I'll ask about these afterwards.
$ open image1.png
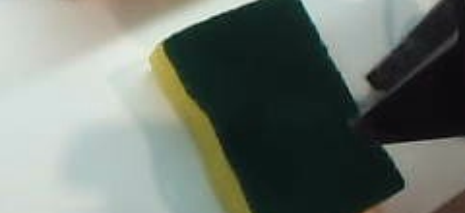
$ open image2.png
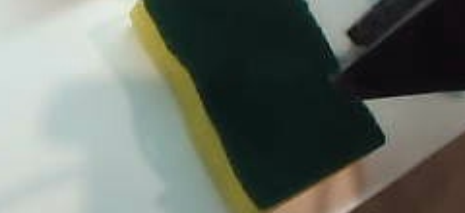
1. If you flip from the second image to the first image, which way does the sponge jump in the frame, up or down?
down
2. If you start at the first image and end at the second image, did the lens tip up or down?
down
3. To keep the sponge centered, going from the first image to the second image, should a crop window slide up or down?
up
